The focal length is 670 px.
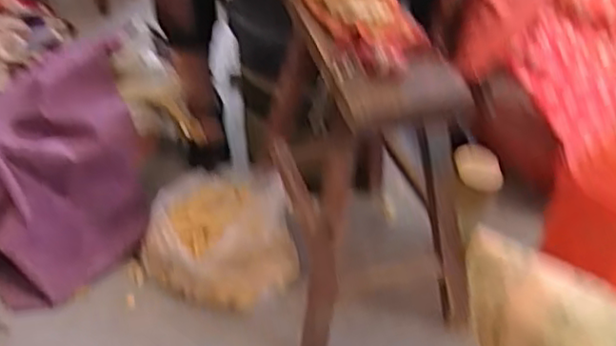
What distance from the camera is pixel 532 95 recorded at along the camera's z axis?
3.791 feet

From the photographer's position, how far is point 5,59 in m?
1.57

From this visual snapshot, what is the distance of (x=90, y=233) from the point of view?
1115 millimetres

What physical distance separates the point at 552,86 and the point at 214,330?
0.70 meters

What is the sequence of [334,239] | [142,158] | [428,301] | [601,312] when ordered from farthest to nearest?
1. [142,158]
2. [428,301]
3. [334,239]
4. [601,312]

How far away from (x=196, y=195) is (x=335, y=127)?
1.356 feet

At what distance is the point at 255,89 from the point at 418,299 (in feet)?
1.59

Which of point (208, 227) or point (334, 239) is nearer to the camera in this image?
point (334, 239)

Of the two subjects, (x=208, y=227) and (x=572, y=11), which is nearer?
(x=208, y=227)

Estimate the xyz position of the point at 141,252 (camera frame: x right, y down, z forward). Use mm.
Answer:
(-279, 132, 1117)

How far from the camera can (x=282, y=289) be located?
1.06m

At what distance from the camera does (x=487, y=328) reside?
619mm

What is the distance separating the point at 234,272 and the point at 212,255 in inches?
1.73

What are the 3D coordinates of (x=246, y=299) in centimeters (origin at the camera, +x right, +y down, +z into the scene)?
(-9.7, 19.8, 105.2)

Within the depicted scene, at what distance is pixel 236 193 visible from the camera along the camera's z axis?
115.8 centimetres

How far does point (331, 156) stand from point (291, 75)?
0.27m

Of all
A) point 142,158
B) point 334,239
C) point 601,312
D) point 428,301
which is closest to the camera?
point 601,312

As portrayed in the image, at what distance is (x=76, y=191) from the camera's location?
3.681 feet

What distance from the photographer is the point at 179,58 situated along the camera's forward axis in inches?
54.34

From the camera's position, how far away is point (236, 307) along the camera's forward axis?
3.451 feet

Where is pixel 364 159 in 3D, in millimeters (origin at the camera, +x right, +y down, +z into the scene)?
(103, -25, 1236)

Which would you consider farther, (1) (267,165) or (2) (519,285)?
(1) (267,165)

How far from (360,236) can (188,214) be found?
0.30 m
